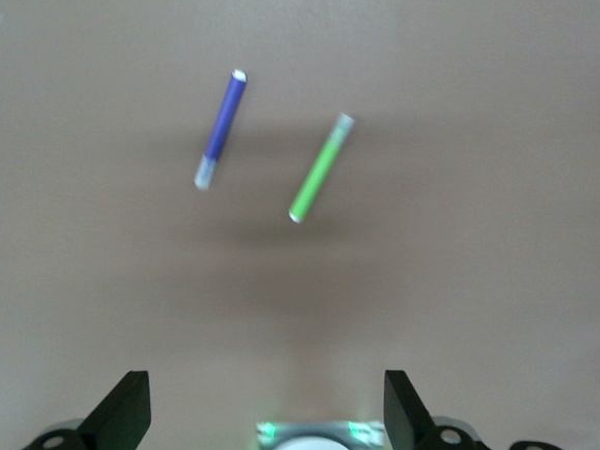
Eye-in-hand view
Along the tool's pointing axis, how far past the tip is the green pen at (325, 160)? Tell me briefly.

289mm more.

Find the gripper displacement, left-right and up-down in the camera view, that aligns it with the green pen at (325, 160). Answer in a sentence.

Shift 45mm to the right and 113mm up.

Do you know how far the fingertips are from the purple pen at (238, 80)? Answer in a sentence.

I estimate 327mm.

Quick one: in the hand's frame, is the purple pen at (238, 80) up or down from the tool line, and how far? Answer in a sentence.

Move the gripper 193mm up.

